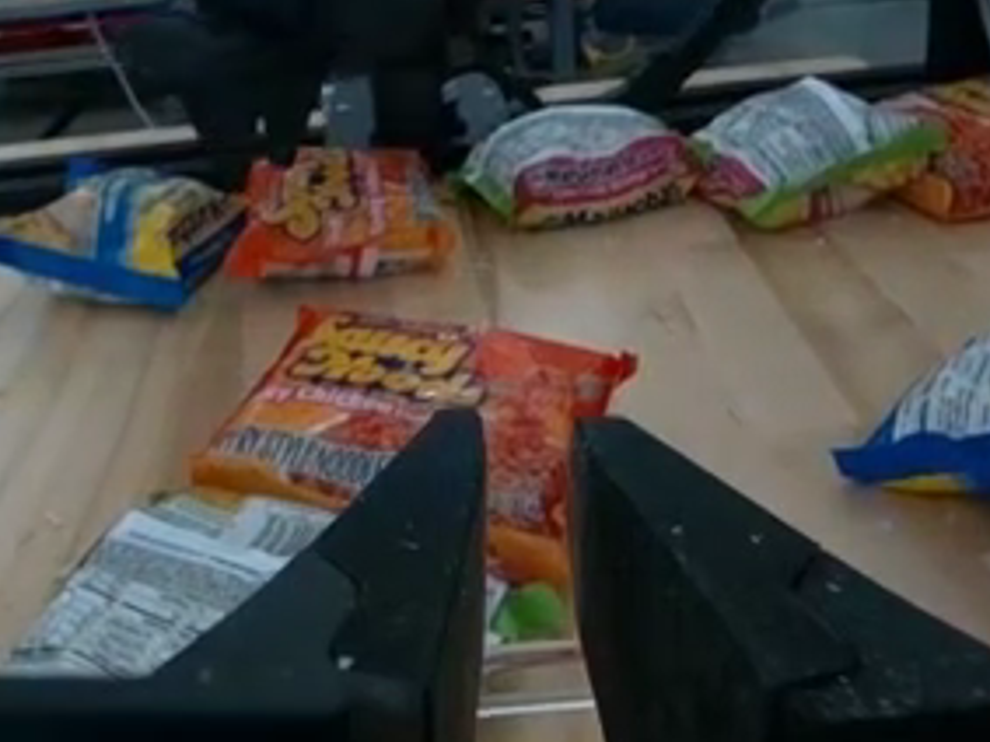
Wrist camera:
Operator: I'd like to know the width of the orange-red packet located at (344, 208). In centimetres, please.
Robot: ~10.5 centimetres
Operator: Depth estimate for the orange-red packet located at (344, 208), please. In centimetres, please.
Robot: ~60.7 centimetres
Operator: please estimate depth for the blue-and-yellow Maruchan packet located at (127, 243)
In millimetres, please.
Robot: ~593 millimetres
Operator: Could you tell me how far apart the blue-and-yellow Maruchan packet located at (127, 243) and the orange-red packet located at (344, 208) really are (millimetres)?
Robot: ~115 millimetres
